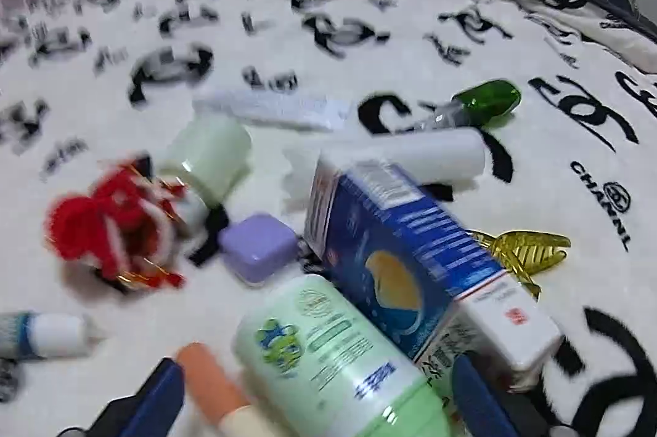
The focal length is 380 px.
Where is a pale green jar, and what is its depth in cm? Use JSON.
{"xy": [209, 157], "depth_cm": 20.0}
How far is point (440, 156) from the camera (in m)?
0.20
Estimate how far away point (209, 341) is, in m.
0.16
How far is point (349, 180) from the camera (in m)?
0.15
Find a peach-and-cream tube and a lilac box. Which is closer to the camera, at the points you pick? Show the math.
Peach-and-cream tube: at (246, 425), depth ≈ 13.2 cm
Lilac box: at (259, 250), depth ≈ 17.3 cm
Compare the depths: 13.2 < 17.3
Closer to the camera: peach-and-cream tube
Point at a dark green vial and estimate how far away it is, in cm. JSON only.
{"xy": [487, 99], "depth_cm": 23.3}
